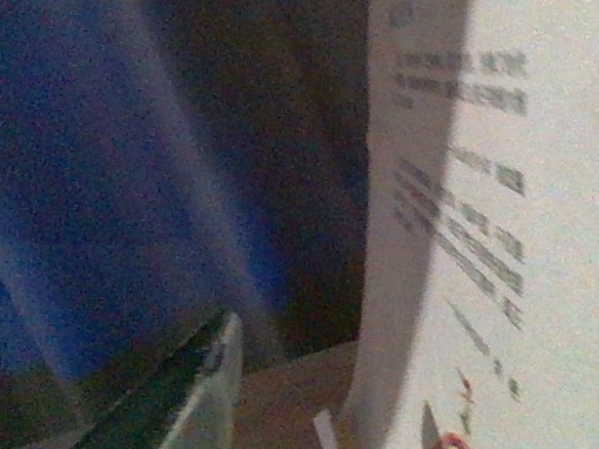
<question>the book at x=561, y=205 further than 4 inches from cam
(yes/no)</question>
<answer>no</answer>
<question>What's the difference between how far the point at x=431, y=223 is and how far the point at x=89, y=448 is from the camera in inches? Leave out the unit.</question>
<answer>1.3</answer>
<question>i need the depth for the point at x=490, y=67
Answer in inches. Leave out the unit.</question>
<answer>3.1</answer>
